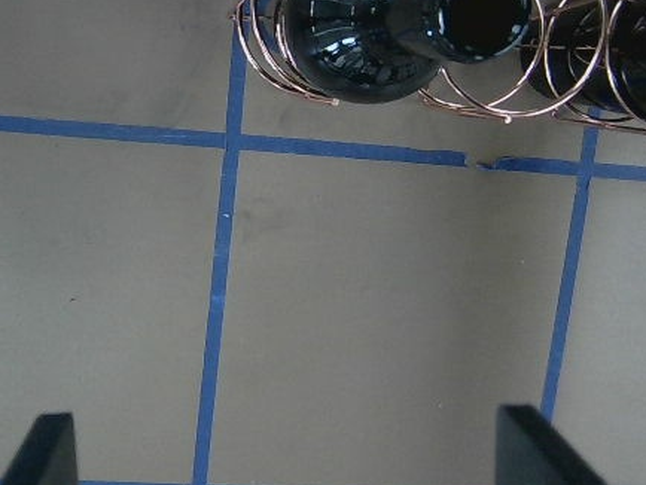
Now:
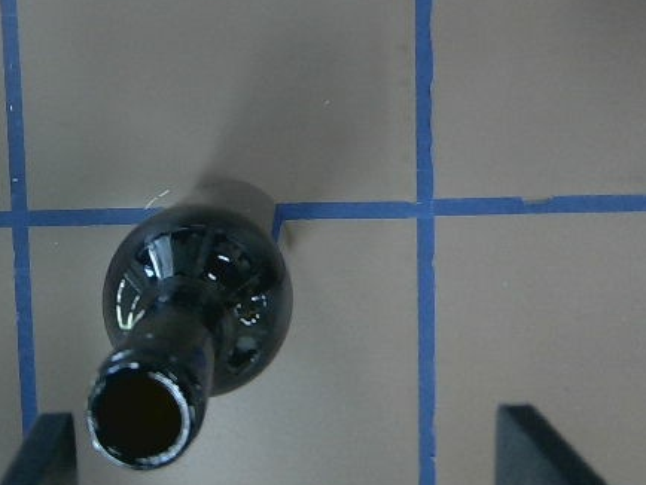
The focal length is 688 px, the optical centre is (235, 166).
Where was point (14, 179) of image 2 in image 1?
out of view
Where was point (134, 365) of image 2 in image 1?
moved
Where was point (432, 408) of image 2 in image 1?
out of view
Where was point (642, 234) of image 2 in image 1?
[29, 154]
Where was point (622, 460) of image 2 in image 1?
[5, 357]
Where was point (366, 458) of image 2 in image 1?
out of view
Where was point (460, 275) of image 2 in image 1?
out of view
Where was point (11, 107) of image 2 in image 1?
out of view
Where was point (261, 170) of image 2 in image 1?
out of view
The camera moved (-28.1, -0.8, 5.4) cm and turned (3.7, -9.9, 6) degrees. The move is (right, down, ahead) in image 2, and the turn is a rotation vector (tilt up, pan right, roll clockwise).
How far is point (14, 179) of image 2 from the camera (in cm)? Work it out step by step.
Same point in image 1: out of view, so can't triangulate
Estimated depth: about 41.6 cm
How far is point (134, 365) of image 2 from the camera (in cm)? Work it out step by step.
Same point in image 1: it moved, so can't triangulate
Estimated depth: about 16.9 cm
